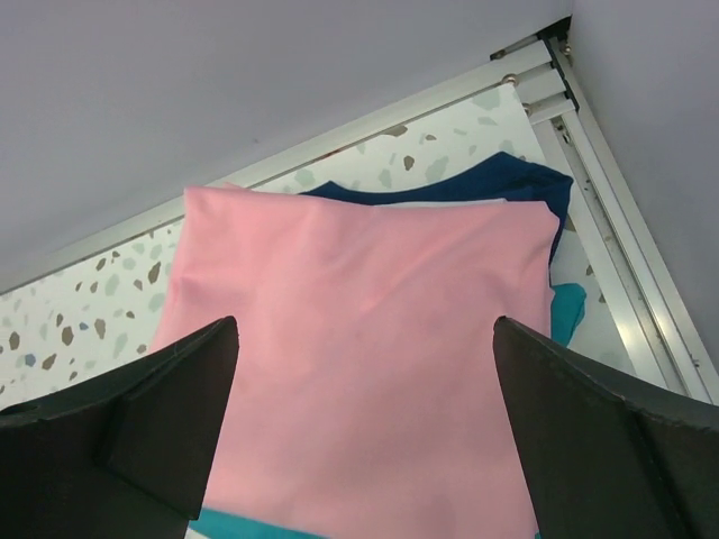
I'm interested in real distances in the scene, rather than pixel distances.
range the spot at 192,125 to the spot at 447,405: 29.0 cm.
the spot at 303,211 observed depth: 28.8 cm.
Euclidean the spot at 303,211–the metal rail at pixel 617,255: 22.1 cm.
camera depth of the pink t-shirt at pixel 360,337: 24.9 cm.
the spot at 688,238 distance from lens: 26.1 cm.
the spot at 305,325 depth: 26.3 cm.
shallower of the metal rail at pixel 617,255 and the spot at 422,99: The metal rail at pixel 617,255.
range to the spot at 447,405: 21.9 cm.
